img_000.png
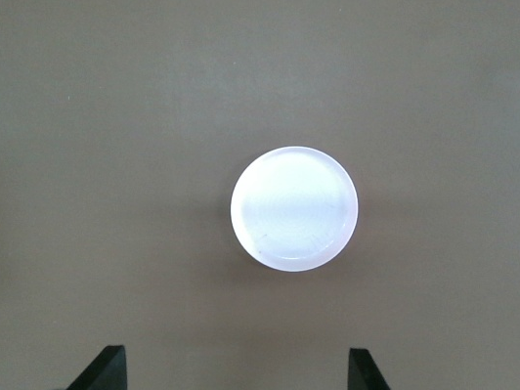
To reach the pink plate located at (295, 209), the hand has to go right.
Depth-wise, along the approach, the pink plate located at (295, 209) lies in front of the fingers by 407 millimetres.
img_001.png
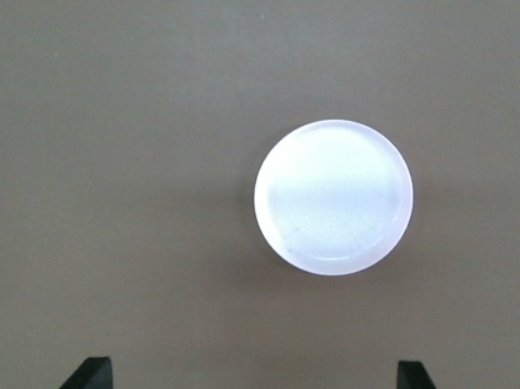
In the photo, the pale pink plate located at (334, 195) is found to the right of the gripper.
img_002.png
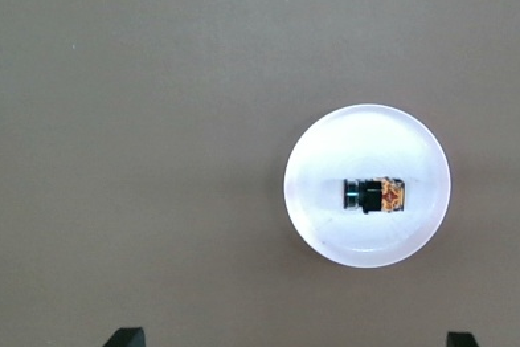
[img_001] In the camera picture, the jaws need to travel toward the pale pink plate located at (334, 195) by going up.
